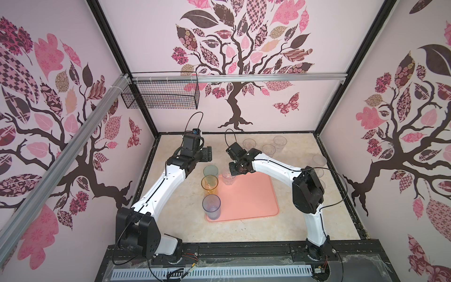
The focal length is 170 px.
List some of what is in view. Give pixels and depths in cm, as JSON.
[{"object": "blue plastic cup", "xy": [211, 202], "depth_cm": 80.8}, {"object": "clear cup", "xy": [278, 142], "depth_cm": 112.7}, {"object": "black base rail", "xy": [353, 255], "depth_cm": 75.2}, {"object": "black wire basket", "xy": [145, 90], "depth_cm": 96.1}, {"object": "white slotted cable duct", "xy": [160, 272], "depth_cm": 71.7}, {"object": "clear dotted cup right row", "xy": [320, 160], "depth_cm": 100.7}]
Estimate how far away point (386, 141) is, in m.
0.741
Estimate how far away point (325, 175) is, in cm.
100.9
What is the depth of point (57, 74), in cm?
55.6
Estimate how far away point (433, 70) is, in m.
0.565
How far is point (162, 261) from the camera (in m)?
0.735
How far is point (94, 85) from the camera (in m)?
0.706
